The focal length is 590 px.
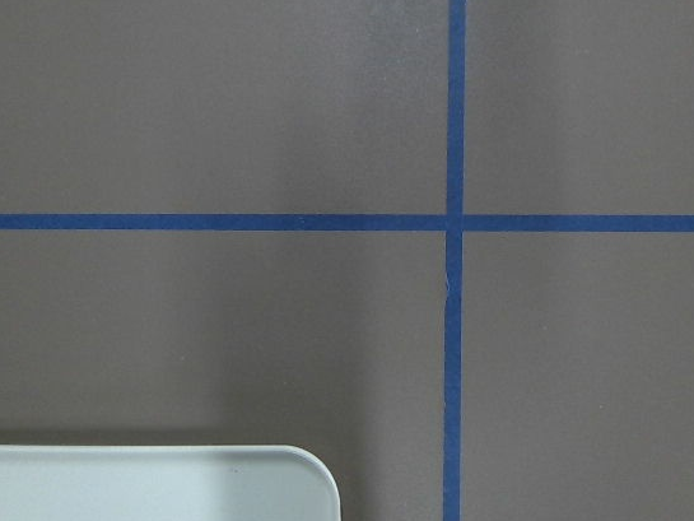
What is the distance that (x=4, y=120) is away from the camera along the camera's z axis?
1.265 feet

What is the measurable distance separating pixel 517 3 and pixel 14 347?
38.1 cm

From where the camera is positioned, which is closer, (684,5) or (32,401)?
(684,5)

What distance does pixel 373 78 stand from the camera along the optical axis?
1.195 feet

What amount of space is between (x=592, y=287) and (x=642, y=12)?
16.9 centimetres

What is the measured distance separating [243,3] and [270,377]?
235 mm

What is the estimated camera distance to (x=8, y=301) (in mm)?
380

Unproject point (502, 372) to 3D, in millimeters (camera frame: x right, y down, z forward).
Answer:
(93, 67, 350)

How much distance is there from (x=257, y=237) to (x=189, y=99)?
98mm

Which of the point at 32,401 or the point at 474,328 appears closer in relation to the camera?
the point at 474,328

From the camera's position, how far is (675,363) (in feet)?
1.12

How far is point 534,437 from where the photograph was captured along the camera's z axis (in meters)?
0.35

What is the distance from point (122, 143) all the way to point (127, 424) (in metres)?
0.18

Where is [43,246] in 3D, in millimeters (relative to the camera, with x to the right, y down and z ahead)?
(-192, -9, 379)

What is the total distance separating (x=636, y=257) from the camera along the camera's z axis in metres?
0.34

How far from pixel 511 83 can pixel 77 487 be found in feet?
1.20

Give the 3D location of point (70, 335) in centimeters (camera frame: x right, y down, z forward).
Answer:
(-17.4, 4.7, 37.5)

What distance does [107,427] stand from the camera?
0.37 m

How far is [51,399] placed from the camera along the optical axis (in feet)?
1.23

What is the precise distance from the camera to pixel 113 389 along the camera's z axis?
37.1cm
